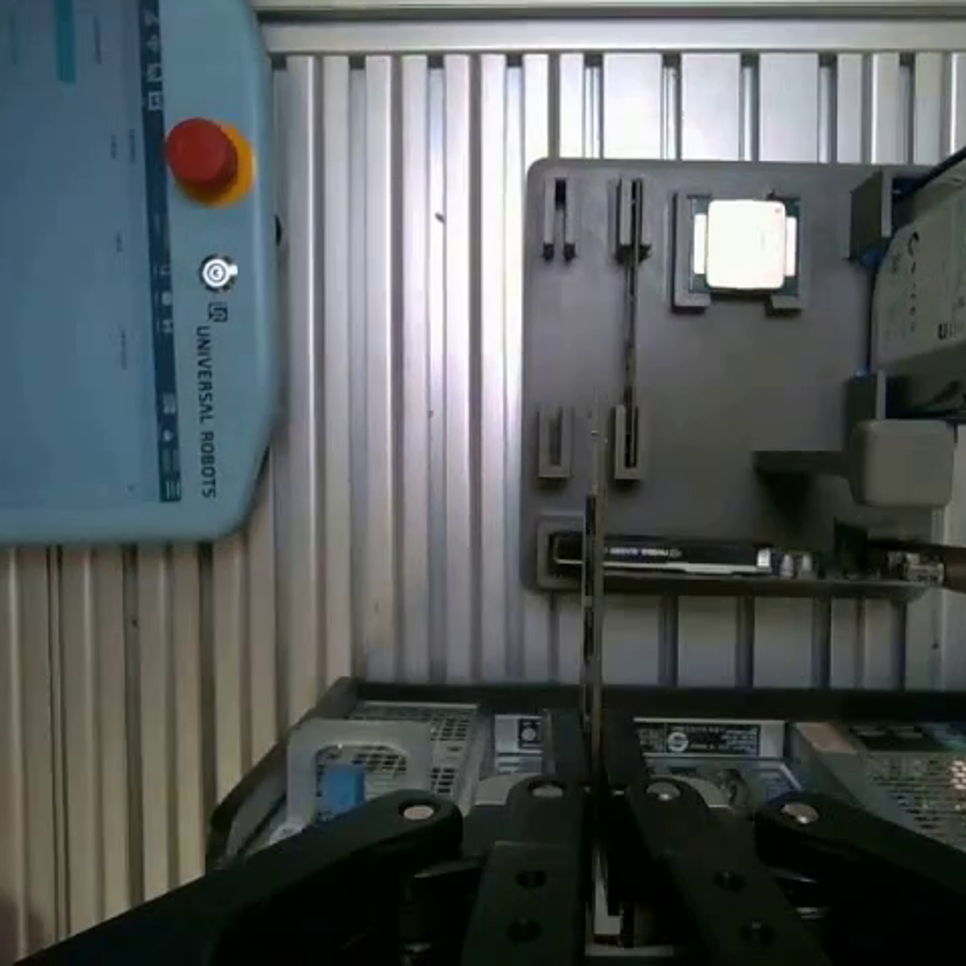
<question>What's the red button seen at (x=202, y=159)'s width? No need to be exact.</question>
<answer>3 cm, roughly.</answer>
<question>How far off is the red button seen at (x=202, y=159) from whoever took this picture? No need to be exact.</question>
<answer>34 cm.</answer>
